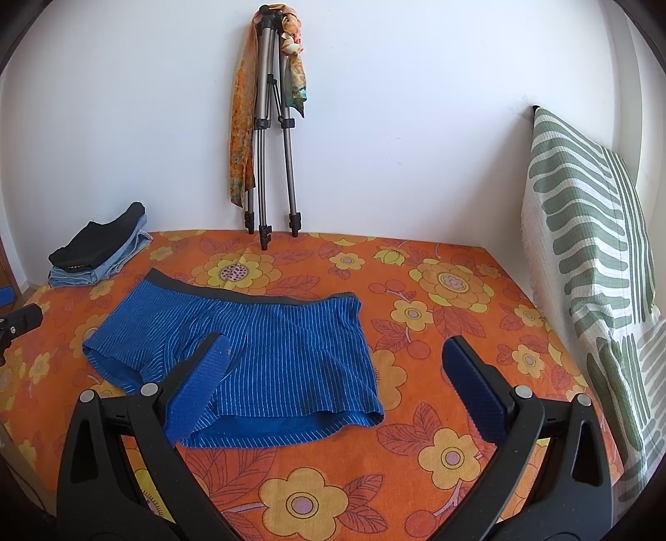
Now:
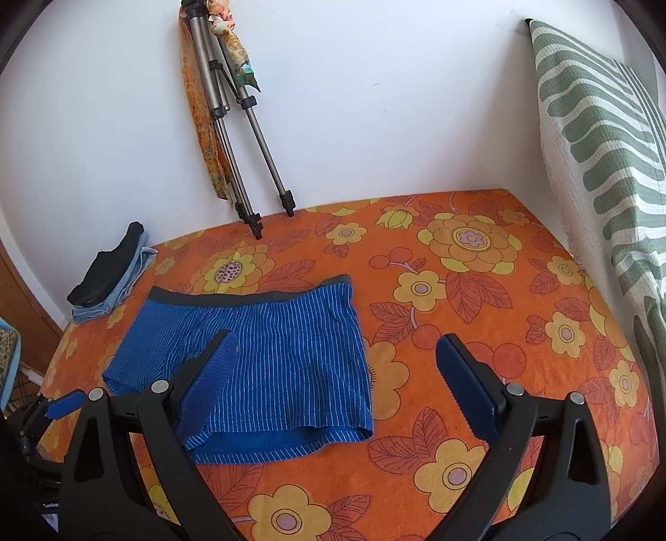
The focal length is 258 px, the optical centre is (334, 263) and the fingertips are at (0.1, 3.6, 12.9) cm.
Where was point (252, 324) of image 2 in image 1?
[265, 321]
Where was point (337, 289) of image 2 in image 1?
[347, 302]
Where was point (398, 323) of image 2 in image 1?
[396, 337]
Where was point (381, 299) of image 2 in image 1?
[380, 317]
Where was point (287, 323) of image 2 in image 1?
[300, 324]
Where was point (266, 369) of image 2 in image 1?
[279, 361]
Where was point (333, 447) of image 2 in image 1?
[347, 431]
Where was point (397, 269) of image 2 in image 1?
[393, 296]
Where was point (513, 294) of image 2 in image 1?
[486, 327]
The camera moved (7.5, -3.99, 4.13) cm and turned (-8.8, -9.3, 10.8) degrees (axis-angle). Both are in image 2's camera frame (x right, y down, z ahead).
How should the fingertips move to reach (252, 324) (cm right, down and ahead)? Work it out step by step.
In image 1: (265, 321)
Lens distortion: small
Corrected for the turn = (265, 321) rotated by (8.8, 9.3, -10.8) degrees = (317, 287)
Disparity in x = 317 − 252 = 65 px
Pixels from centre = 317 − 334 = -17 px
Depth = (focal length × move right − pixels from centre × move ahead) / disparity = (258 × 7.5 − (-17) × 4.13) / 65 = (1935 − (-70.21)) / 65 = 2005.21 / 65 = 30.8 cm
Right of the camera ≈ -10.3 cm
Down from the camera ≈ 7.8 cm
From the fingertips = (right, down, depth) − fingertips = (-10.3, 7.8, 30.8) − (0.1, 3.6, 12.9) = (-10.4, 4.2, 17.9) cm
Between the fingers? no
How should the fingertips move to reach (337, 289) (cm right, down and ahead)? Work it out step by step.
In image 1: (347, 302)
Lens distortion: small
Corrected for the turn = (347, 302) rotated by (8.8, 9.3, -10.8) degrees = (393, 256)
Disparity in x = 393 − 337 = 56 px
Pixels from centre = 393 − 334 = 59 px
Depth = (focal length × move right − pixels from centre × move ahead) / disparity = (258 × 7.5 − 59 × 4.13) / 56 = (1935 − 243.67) / 56 = 1691.33 / 56 = 30.2 cm
Right of the camera = (x − centre x) × depth / focal length = (337 − 334) × 30.2 / 258 = 0.4 cm
Down from the camera = (y − centre y) × depth / focal length = (289 − 263) × 30.2 / 258 = 3.0 cm
From the fingertips = (right, down, depth) − fingertips = (0.4, 3.0, 30.2) − (0.1, 3.6, 12.9) = (0.3, -0.6, 17.3) cm
Between the fingers? no
